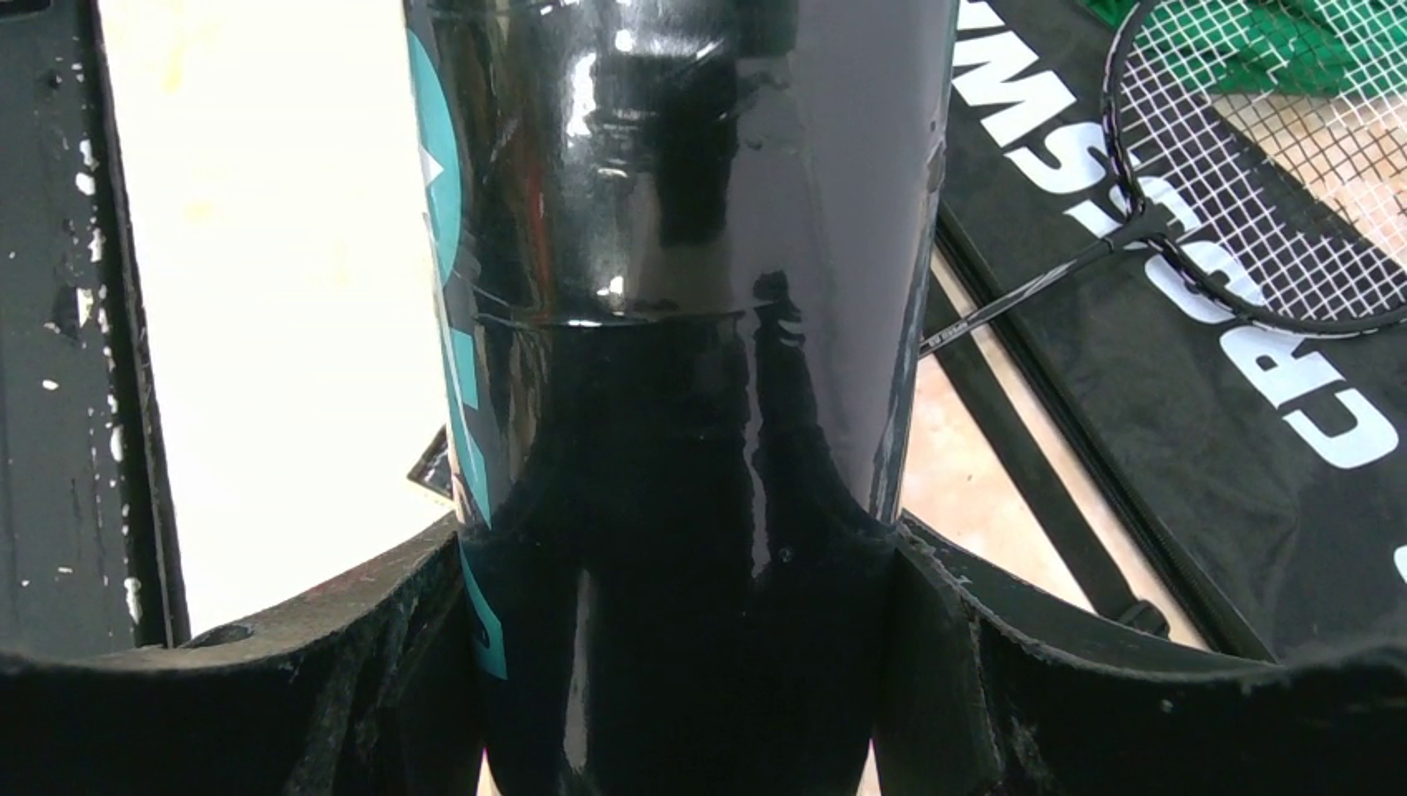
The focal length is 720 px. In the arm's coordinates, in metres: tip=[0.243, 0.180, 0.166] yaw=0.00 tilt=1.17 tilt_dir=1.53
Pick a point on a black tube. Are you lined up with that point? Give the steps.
Black tube: at (681, 145)
Spot straight below the gripper: (685, 501)
Offset right in the image: about -0.008 m
Offset up in the image: about 0.017 m
Image right, in the arm's axes = (cos(yaw), sin(yaw)) = (cos(0.00), sin(0.00)) = (1.000, 0.000)
Image up, in the arm's axes = (-sin(yaw), cos(yaw)) = (0.000, 1.000)
Move = offset right * image right + offset up * image up = -0.008 * (1.000, 0.000) + 0.017 * (0.000, 1.000) = (-0.008, 0.017) m
New position = tip + move = (0.243, 0.180) + (-0.008, 0.017) = (0.235, 0.197) m
Length of the move = sqrt((-0.008)^2 + 0.017^2) = 0.019 m
Lined up (within 0.02 m)? 0.019 < 0.02, so yes
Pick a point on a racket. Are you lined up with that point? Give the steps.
Racket: at (1253, 103)
Spot straight below the gripper: (685, 501)
Offset right in the image: about 0.301 m
Offset up in the image: about 0.232 m
Image right, in the arm's axes = (cos(yaw), sin(yaw)) = (cos(0.00), sin(0.00)) = (1.000, 0.000)
Image up, in the arm's axes = (-sin(yaw), cos(yaw)) = (0.000, 1.000)
Move = offset right * image right + offset up * image up = 0.301 * (1.000, 0.000) + 0.232 * (0.000, 1.000) = (0.301, 0.232) m
New position = tip + move = (0.243, 0.180) + (0.301, 0.232) = (0.544, 0.412) m
Length of the move = sqrt(0.301^2 + 0.232^2) = 0.380 m
Lined up (within 0.02 m)? 0.380 >= 0.02, so no
